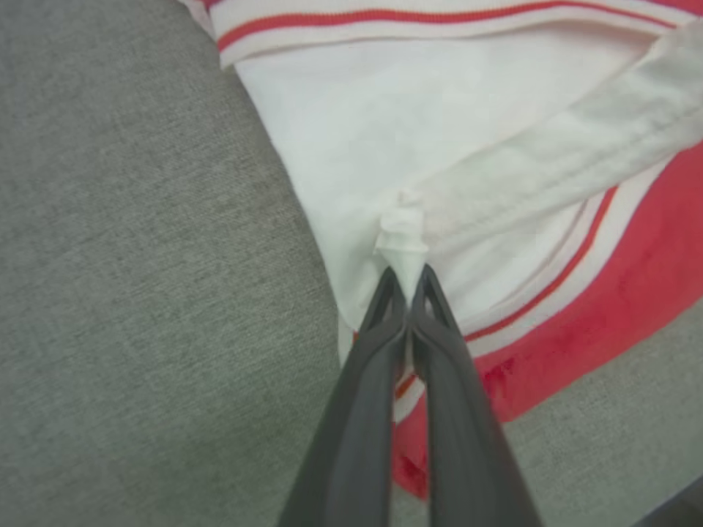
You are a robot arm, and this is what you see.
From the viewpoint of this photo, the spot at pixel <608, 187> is 10 cm away.
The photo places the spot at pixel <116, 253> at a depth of 12 cm.
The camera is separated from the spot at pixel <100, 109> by 12 cm.
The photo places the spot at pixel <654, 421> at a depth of 12 cm.
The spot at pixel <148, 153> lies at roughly 12 cm from the camera.
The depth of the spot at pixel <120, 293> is 12 cm.
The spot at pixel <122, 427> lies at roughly 12 cm from the camera.
